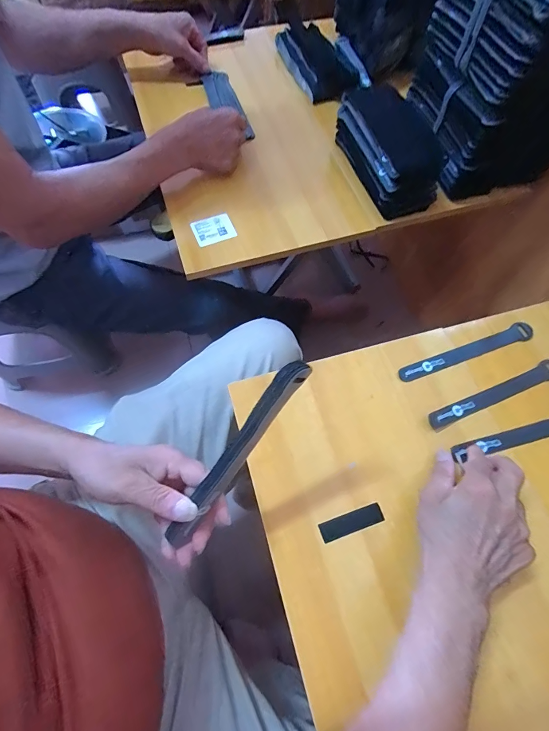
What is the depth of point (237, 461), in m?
0.273
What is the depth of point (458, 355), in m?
0.446
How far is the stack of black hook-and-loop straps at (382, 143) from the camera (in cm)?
55.0
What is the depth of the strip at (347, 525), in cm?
36.1
